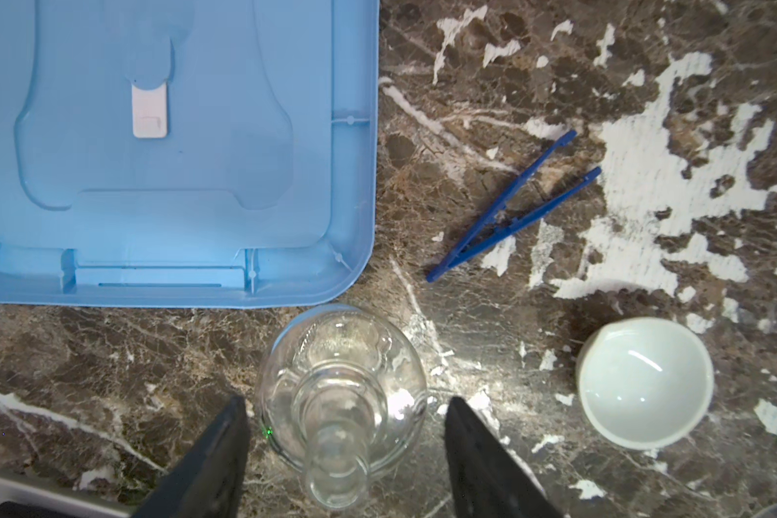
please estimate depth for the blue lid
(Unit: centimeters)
18.0 centimeters.
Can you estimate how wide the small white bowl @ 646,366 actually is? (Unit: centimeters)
6.7 centimeters.
